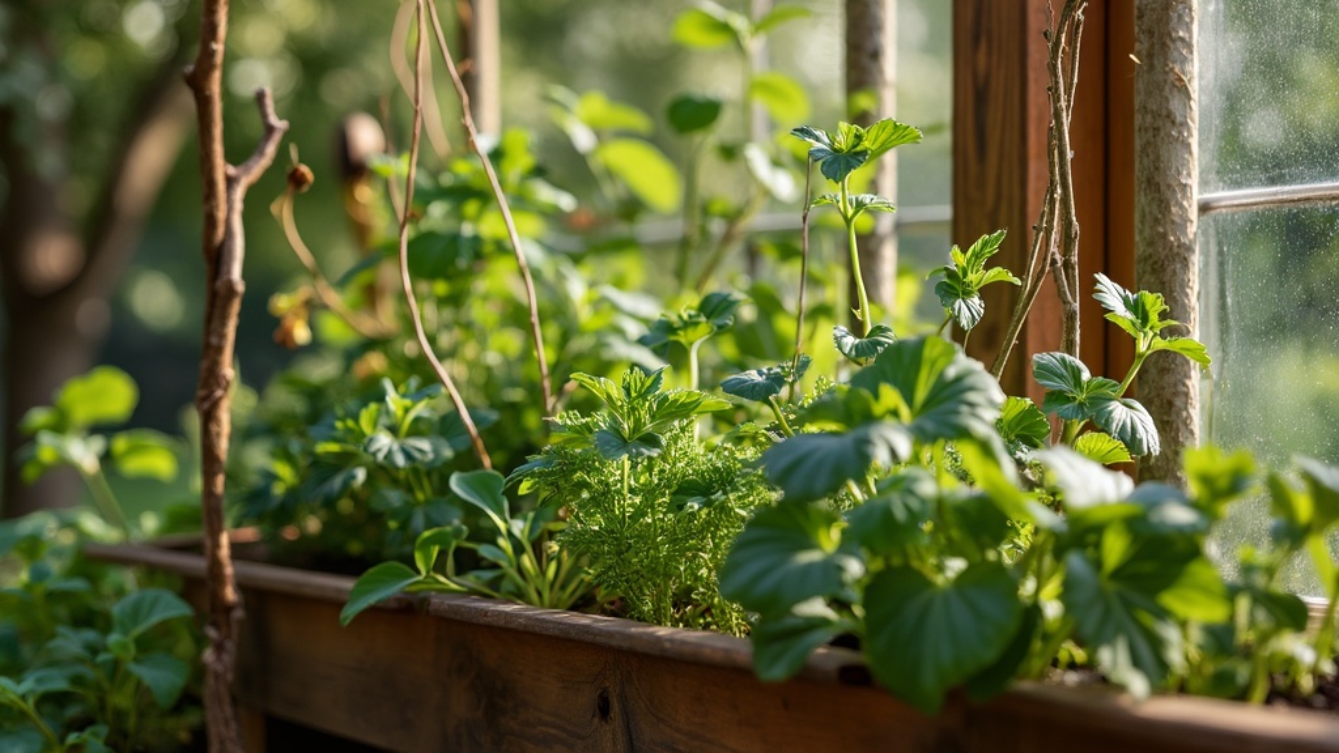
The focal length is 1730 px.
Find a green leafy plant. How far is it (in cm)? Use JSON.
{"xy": [504, 556], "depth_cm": 108.2}
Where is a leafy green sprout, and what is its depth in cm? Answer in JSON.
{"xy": [841, 169], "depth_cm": 95.1}
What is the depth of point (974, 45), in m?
1.195
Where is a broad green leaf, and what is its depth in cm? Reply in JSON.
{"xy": [938, 629], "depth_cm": 78.1}
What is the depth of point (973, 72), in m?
1.196
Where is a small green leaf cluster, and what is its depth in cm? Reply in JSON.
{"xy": [647, 501], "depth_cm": 100.4}
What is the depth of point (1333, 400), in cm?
106.2
